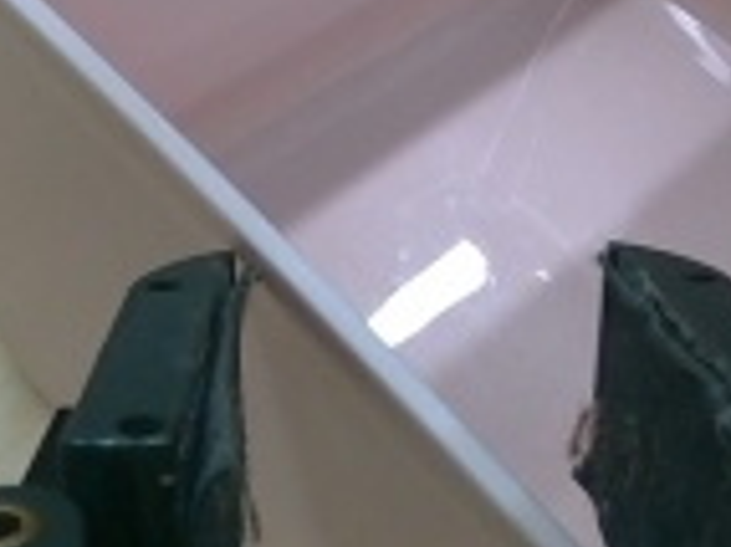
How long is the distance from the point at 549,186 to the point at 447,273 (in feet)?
0.121

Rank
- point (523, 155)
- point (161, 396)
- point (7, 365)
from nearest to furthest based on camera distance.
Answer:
point (161, 396), point (7, 365), point (523, 155)

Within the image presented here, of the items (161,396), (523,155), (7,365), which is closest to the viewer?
(161,396)

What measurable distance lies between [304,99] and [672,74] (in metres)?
0.099

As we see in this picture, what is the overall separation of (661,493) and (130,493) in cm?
4.0

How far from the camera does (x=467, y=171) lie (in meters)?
0.266

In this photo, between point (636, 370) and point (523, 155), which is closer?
point (636, 370)

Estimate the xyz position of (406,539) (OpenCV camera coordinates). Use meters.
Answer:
(0.004, 0.025, 0.104)

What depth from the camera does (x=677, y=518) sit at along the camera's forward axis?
0.082m

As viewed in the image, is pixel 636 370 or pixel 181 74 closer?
pixel 636 370

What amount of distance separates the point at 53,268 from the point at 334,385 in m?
0.082

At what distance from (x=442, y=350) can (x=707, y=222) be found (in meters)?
0.077

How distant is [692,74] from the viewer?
0.958 ft

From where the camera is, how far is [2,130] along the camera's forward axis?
0.461 ft

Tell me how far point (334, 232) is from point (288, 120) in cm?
3.2

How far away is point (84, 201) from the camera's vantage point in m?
0.131

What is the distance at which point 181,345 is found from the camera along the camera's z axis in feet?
0.268

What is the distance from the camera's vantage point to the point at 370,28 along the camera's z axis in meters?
0.267

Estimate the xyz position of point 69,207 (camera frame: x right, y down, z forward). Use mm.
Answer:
(-37, -8, 138)

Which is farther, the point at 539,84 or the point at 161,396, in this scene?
the point at 539,84

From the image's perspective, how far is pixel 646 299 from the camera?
0.296 feet

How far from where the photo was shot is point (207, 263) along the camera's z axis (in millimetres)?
96

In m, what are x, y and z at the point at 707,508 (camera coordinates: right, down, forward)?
(0.024, 0.016, 0.077)
